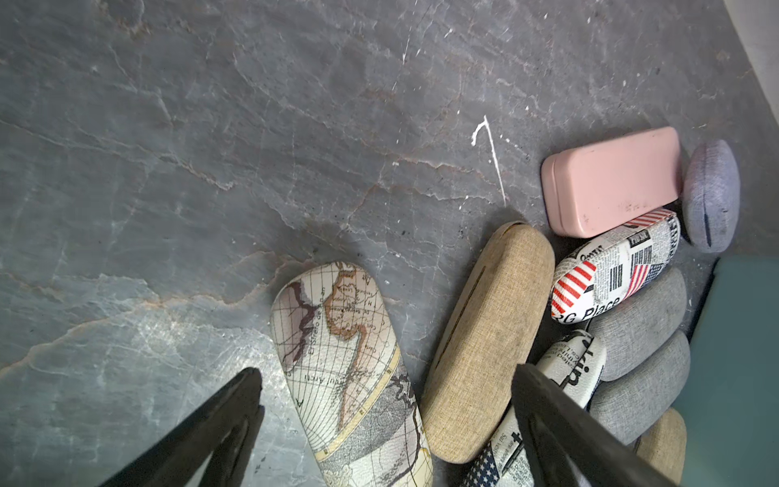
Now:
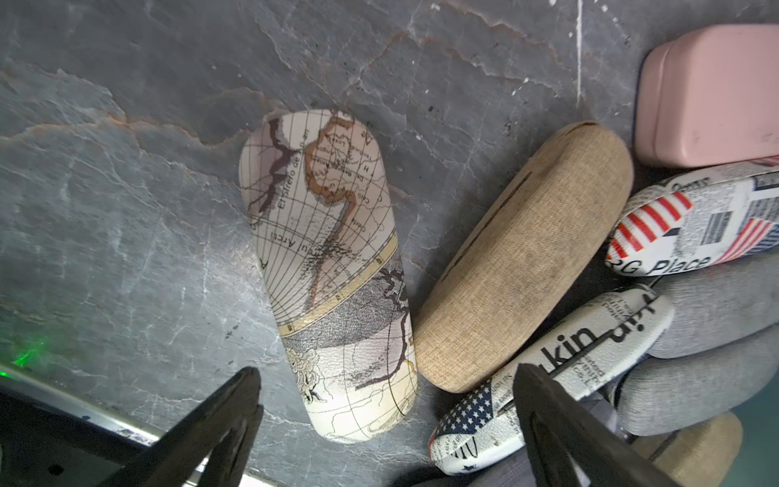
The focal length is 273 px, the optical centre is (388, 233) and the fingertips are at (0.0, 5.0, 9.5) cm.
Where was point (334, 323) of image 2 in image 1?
[361, 435]
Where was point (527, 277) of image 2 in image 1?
[500, 350]
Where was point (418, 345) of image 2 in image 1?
[428, 430]
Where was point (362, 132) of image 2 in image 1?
[362, 276]
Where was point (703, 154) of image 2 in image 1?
[593, 228]
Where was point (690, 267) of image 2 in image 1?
[608, 307]
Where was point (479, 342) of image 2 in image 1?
[475, 414]
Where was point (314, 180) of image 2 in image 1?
[334, 325]
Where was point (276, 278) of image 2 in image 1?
[311, 412]
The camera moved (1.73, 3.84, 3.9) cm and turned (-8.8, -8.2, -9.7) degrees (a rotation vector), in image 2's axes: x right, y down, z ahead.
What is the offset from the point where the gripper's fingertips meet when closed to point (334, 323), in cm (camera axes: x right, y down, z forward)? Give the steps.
In image 1: (361, 435)
Lens distortion: small, but non-square pixels can throw off triangulation
Depth by eye ≈ 12.6 cm
Right of the camera ≈ -2.5 cm
Down from the camera ≈ 3.9 cm
Offset = (right, down, depth) - fingertips = (-2.5, 3.9, 12.6) - (0.0, 5.0, 9.5) = (-2.5, -1.1, 3.1) cm
Would closing now pinch that exact spot? no
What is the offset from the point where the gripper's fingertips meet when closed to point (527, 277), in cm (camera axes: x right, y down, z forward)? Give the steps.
In image 1: (500, 350)
Lens distortion: small, but non-square pixels can throw off triangulation
Depth by eye ≈ 14.4 cm
Right of the camera = (x - centre x) · depth / focal length = (527 - 388) · 14.4 / 273 = 7.3 cm
Down from the camera = (y - centre y) · depth / focal length = (277 - 233) · 14.4 / 273 = 2.3 cm
Offset = (right, down, depth) - fingertips = (7.3, 2.3, 14.4) - (0.0, 5.0, 9.5) = (7.3, -2.7, 4.9) cm
Would closing now pinch that exact spot? no
